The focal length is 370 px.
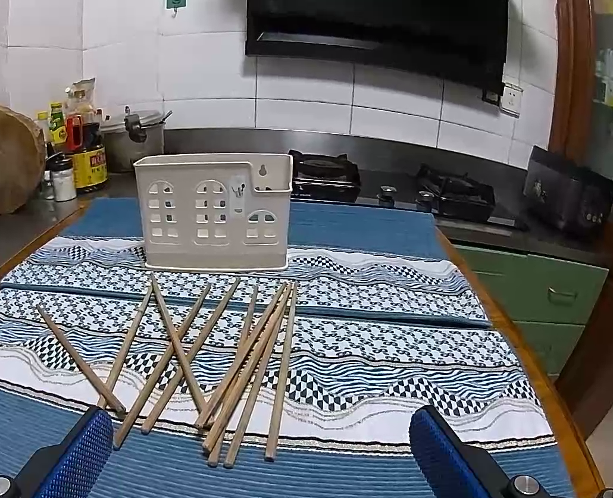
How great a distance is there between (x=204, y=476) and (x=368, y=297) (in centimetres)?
28.6

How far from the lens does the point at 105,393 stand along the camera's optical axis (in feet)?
0.819

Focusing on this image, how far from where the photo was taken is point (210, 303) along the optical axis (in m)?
0.398

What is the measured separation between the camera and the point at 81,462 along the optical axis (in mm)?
71

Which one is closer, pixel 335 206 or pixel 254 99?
pixel 335 206

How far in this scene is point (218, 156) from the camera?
465 millimetres

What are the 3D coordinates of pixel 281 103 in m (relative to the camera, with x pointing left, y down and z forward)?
(0.074, -0.507, 1.204)

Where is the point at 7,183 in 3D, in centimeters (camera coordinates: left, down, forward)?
(73.2, -20.2, 68.7)

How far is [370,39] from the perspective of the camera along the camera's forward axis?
1061 millimetres

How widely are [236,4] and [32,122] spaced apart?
77.1 centimetres

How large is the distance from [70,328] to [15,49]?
0.944m

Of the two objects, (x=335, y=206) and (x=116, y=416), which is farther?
(x=335, y=206)

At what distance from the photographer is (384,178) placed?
46.87 inches

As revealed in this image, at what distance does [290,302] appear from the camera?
1.349 feet

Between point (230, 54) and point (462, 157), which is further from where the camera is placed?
point (462, 157)

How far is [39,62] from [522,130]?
5.631ft

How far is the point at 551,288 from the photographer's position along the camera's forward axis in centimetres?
90.1

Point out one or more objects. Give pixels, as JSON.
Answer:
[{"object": "gas stove", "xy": [396, 184]}]
